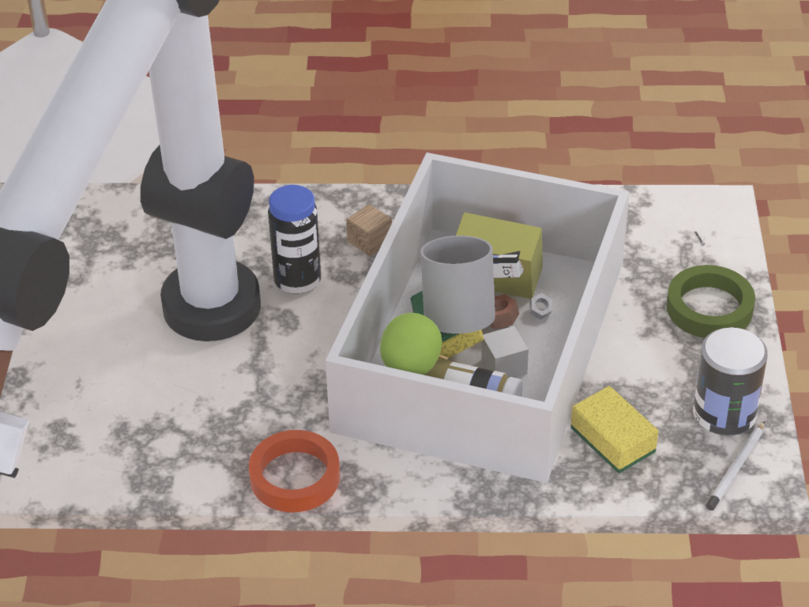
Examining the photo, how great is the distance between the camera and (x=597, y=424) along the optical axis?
2.08m

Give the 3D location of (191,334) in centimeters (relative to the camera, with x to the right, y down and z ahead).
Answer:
(-25.9, 3.8, 222.5)

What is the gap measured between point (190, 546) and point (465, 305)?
101.5cm

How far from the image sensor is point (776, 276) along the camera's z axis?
11.032ft

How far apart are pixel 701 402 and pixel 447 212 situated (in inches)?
17.40

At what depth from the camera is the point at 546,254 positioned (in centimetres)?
233.2

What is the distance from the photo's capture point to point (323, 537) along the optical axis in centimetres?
294.1

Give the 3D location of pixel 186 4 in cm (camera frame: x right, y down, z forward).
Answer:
(-22.4, -30.7, 188.0)

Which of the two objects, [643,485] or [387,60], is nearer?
[643,485]

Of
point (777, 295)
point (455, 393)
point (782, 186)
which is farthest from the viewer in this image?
point (782, 186)

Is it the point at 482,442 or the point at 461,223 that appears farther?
the point at 461,223

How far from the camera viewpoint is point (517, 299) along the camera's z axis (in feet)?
7.46

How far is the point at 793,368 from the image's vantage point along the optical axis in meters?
3.19

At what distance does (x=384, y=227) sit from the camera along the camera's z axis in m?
2.33

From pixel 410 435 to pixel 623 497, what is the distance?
0.25m

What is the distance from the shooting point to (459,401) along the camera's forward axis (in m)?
2.02

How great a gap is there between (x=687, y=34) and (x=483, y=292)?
1.96 m
